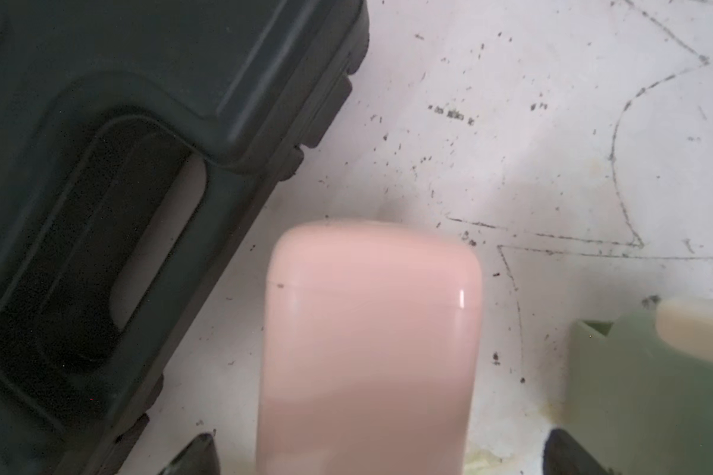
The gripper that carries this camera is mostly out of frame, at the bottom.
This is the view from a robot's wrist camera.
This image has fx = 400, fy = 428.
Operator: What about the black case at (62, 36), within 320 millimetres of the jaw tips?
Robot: Yes
